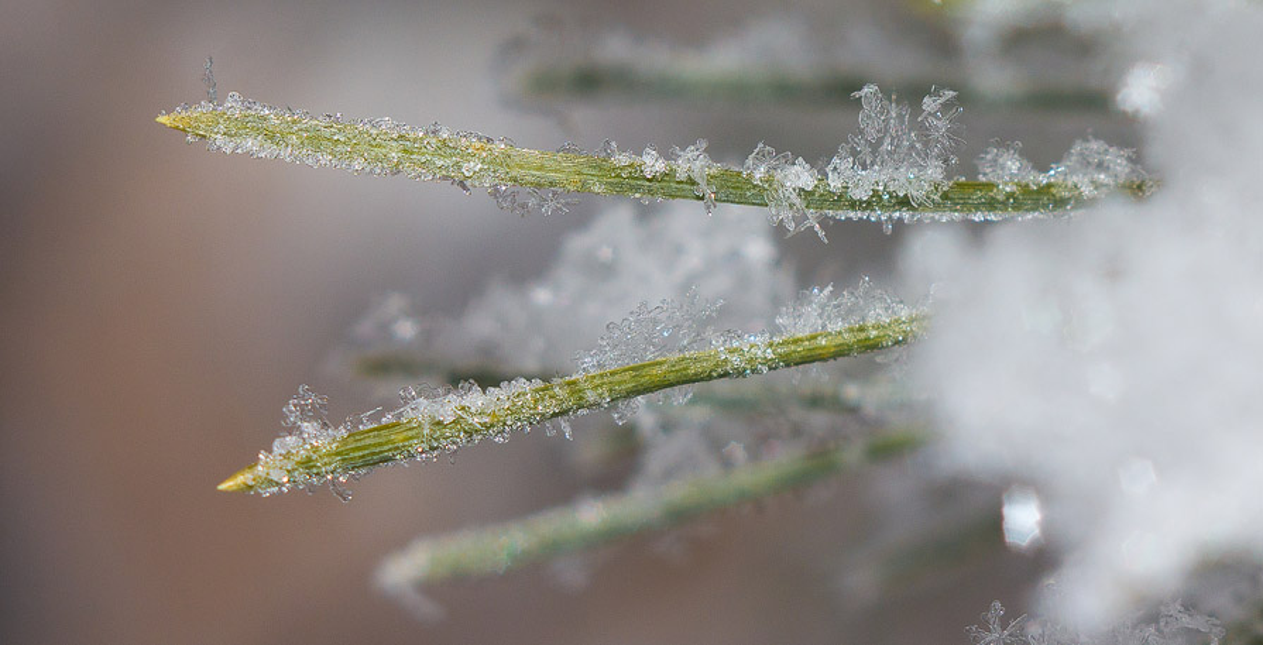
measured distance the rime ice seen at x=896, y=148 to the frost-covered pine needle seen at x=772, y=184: 0.5 cm.
